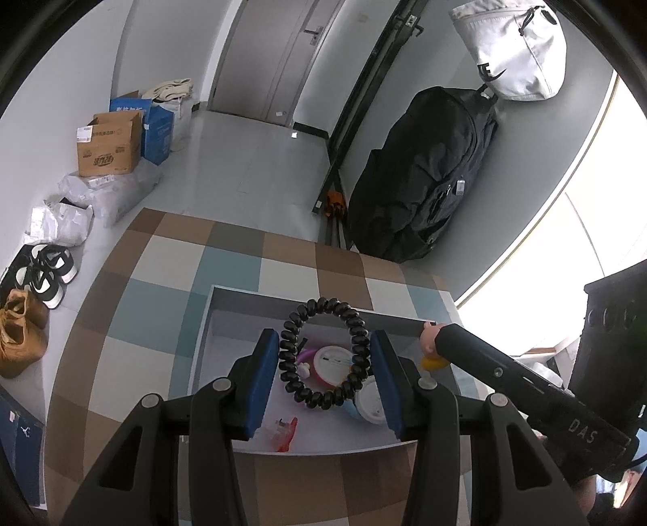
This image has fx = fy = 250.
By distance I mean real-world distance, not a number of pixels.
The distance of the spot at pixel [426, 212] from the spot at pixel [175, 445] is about 50.5 cm.
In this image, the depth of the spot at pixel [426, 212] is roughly 45.4 cm.
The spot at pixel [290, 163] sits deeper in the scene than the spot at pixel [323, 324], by 133.2 cm.
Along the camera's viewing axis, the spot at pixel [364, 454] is 15.9 cm out.
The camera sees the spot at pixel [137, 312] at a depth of 16.6 cm.
